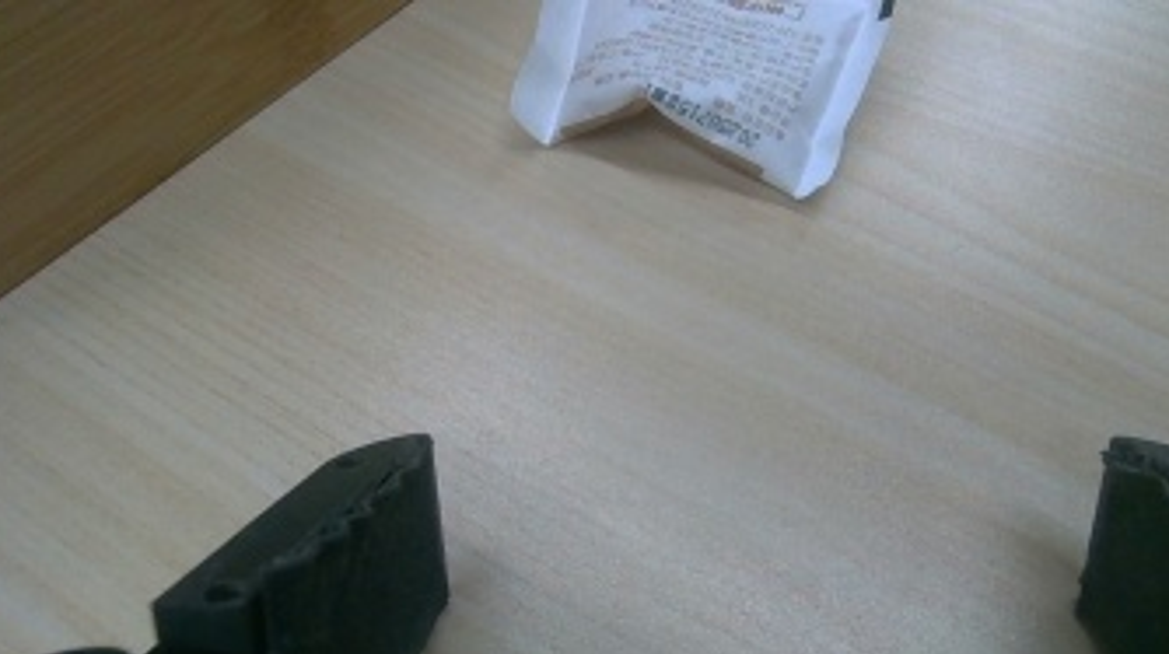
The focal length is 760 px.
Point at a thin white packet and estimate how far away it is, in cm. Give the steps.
Position in the image: (750, 68)
Opposite edges: (512, 99), (859, 99)
Size in pixels = 859 - 512 = 347 px
True size: about 6.1 cm
Depth = focal length * true size / size in pixels = 760 * 6.1 / 347 = 13.4 cm
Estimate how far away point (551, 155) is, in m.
0.138
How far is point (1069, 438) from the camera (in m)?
0.112
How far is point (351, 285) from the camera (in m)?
0.124
